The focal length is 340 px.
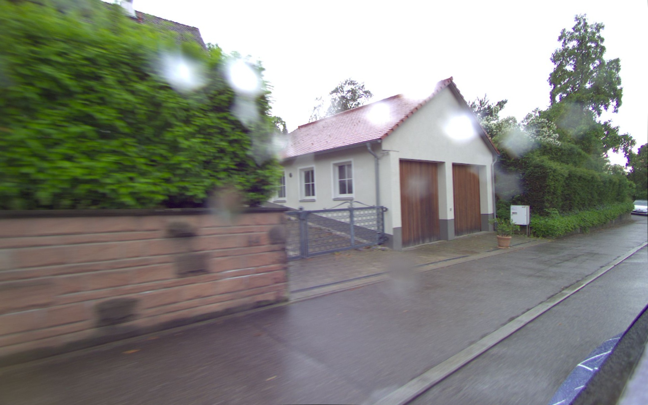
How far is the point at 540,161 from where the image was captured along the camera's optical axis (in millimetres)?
14280

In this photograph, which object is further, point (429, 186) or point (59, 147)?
point (429, 186)

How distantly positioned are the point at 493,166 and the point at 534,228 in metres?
2.95

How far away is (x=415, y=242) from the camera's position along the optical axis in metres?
11.3

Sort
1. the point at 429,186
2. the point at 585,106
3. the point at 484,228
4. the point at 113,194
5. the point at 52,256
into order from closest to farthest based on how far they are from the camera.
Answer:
1. the point at 52,256
2. the point at 113,194
3. the point at 429,186
4. the point at 484,228
5. the point at 585,106

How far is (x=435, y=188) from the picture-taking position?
12.2 m

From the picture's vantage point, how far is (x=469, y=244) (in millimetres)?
11002

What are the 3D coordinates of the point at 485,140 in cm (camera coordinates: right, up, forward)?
(697, 237, 1412)

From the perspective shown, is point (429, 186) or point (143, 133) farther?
point (429, 186)

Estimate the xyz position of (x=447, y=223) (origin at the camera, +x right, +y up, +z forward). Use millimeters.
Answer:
(4640, -867, 12141)

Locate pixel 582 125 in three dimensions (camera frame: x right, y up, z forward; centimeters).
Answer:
(2039, 550, 2599)

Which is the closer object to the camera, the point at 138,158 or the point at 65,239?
the point at 65,239

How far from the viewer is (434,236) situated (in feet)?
39.7

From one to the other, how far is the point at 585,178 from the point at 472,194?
7584mm

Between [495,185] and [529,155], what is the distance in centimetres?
211

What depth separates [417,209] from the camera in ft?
37.4

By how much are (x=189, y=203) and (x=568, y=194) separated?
1793cm

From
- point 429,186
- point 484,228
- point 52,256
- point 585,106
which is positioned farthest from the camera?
point 585,106

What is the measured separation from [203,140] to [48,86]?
160 centimetres

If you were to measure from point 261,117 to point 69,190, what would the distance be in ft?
8.41

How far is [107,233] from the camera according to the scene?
3.48 meters

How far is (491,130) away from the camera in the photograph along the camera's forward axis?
668 inches

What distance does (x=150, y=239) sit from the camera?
3.74m
